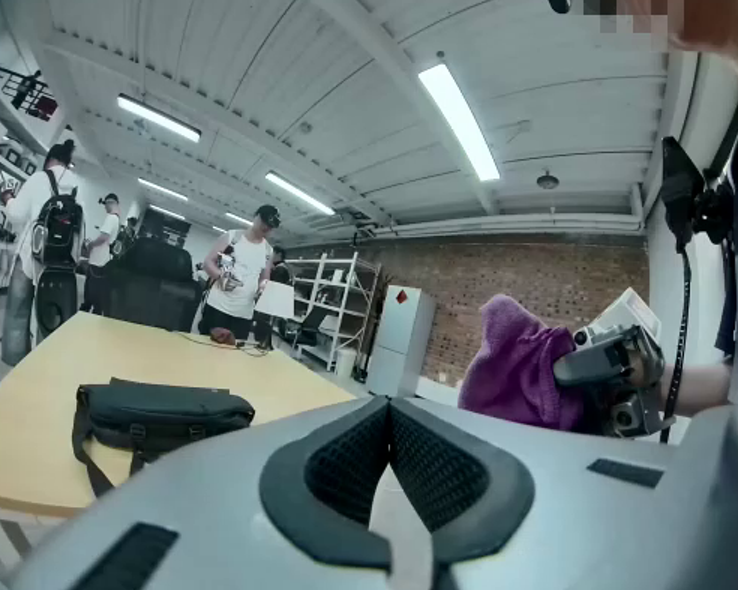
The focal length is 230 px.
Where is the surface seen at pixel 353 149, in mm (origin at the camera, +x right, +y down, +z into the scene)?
(-211, -1762, 2460)

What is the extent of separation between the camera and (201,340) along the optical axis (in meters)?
0.95

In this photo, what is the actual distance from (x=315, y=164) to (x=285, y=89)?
49.49 inches

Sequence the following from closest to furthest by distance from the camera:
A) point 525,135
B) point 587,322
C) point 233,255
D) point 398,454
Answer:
1. point 398,454
2. point 233,255
3. point 525,135
4. point 587,322

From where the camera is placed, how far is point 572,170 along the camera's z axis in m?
1.65

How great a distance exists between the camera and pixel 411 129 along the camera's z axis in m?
1.94

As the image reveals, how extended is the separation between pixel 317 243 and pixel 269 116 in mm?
3372

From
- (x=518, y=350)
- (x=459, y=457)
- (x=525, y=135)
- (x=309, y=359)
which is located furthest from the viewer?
(x=309, y=359)

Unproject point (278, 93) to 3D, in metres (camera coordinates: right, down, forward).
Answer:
(-0.940, -1.989, 1.734)

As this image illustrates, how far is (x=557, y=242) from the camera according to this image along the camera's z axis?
7.728 ft

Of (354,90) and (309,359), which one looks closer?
(354,90)

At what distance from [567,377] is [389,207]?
3991mm

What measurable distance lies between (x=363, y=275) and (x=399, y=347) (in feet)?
6.17

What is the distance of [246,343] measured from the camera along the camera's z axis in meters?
1.14

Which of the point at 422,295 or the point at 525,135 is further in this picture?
the point at 422,295

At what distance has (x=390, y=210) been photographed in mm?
3863

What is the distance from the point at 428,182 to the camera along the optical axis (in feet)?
9.03

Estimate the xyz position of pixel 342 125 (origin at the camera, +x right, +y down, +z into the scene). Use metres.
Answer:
(-0.305, -1.810, 2.080)

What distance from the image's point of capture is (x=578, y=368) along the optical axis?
124 mm

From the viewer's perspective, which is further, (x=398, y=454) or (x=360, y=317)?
(x=360, y=317)

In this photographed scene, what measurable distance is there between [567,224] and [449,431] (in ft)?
10.69

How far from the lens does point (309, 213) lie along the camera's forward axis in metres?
4.62

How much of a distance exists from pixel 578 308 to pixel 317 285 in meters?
4.24
